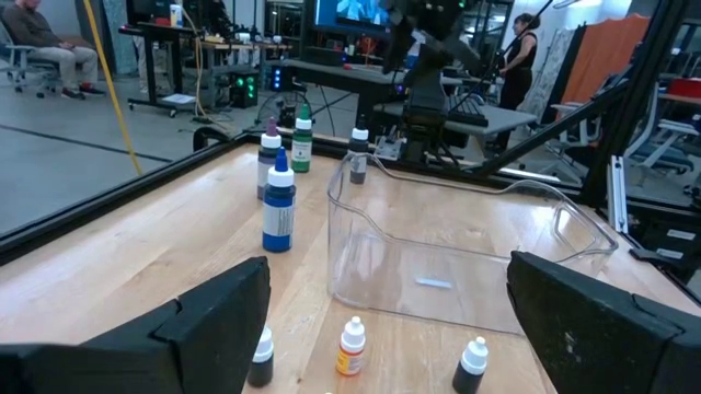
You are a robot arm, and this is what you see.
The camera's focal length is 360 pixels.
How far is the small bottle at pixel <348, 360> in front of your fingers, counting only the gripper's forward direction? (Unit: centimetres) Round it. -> 11 cm
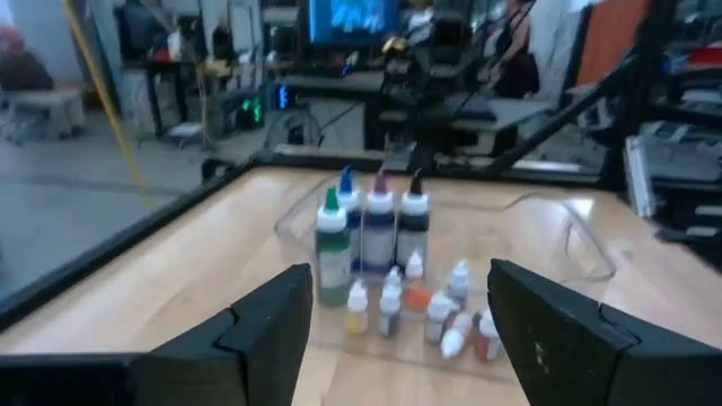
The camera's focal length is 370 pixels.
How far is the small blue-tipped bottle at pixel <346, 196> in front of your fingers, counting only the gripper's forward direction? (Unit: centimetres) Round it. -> 26 cm
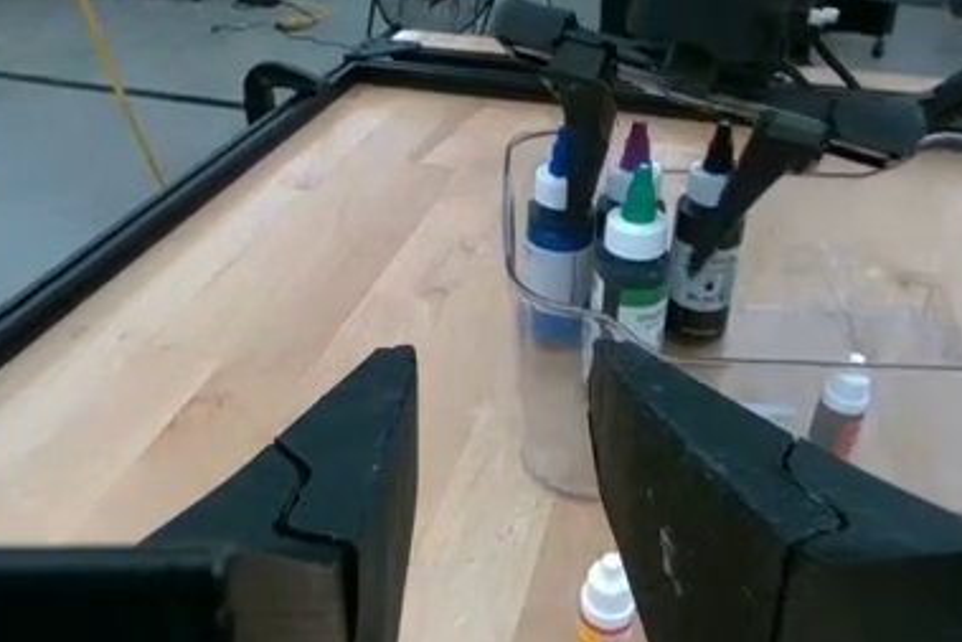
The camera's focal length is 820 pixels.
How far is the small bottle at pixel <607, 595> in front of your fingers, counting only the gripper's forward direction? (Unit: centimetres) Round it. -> 12 cm
